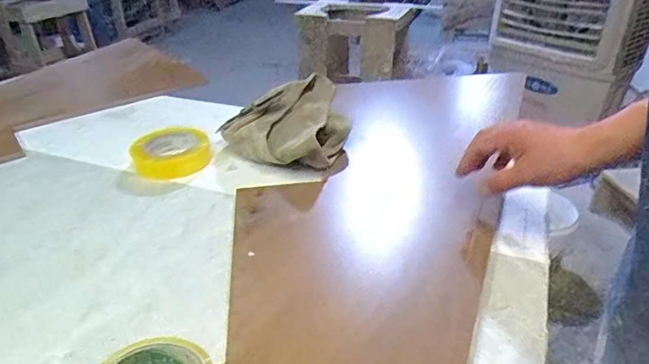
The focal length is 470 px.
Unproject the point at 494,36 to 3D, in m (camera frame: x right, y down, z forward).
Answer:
(0.907, -0.778, 2.522)

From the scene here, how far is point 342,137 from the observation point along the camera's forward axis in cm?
73.1

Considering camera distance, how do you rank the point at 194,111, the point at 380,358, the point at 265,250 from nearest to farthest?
the point at 380,358 → the point at 265,250 → the point at 194,111

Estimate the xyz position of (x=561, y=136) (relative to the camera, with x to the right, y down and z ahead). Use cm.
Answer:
(24.7, -4.7, 49.2)

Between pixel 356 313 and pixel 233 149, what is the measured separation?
15.43 inches

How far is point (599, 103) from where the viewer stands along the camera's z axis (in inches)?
89.31

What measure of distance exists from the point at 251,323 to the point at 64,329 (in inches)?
7.31

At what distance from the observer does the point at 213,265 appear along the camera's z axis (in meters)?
0.55

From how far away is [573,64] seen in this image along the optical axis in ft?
7.40

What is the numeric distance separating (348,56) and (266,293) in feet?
7.97

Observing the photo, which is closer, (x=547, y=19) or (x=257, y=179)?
(x=257, y=179)

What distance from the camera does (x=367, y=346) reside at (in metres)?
0.43

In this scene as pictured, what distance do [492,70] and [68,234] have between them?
248.7 cm

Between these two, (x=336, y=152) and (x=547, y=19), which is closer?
(x=336, y=152)

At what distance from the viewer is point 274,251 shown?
0.56 m

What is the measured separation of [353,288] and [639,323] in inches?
12.07

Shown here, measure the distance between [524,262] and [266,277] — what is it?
288 millimetres

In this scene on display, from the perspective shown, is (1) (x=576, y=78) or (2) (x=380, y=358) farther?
(1) (x=576, y=78)

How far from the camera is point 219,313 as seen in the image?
0.48 metres

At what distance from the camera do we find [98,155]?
2.604 ft

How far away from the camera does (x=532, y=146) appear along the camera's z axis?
506mm

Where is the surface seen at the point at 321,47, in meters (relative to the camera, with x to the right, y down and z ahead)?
(-0.017, -0.718, 2.520)

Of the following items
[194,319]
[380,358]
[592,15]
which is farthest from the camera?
[592,15]
